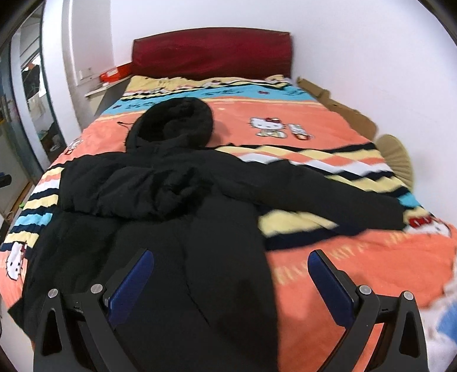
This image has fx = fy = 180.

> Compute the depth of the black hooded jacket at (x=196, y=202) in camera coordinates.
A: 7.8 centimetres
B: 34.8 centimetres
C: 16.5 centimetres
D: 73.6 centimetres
B
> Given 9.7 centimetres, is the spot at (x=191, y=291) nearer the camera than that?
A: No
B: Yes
A
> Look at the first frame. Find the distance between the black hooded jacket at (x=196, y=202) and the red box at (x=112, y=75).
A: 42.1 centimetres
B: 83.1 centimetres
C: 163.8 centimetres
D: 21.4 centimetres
C
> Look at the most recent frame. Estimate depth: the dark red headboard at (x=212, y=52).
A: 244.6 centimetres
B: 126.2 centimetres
B
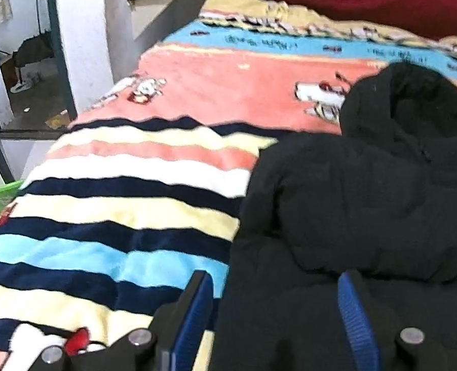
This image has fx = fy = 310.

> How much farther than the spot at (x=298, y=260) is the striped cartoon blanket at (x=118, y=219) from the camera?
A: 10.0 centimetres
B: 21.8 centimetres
A
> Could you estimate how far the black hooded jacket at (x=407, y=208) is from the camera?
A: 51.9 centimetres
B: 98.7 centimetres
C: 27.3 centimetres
C
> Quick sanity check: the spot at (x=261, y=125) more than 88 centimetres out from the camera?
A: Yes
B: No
B
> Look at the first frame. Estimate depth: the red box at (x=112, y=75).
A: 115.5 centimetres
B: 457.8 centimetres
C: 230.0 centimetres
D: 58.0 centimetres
A
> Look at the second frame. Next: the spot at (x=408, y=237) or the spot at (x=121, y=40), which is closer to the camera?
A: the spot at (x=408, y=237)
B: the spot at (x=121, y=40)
A
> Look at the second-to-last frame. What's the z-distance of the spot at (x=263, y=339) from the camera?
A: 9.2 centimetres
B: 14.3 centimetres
B
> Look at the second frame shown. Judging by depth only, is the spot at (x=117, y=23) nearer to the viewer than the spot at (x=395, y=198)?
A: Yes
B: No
B
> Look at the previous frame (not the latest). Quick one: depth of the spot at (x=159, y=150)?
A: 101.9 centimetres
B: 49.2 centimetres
B
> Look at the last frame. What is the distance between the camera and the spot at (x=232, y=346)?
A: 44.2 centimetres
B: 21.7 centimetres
B
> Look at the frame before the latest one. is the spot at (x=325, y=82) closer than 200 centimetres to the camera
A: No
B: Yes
B
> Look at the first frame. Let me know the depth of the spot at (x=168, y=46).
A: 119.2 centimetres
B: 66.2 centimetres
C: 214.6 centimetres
A
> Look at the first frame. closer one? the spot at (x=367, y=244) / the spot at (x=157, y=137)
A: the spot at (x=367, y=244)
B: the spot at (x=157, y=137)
A
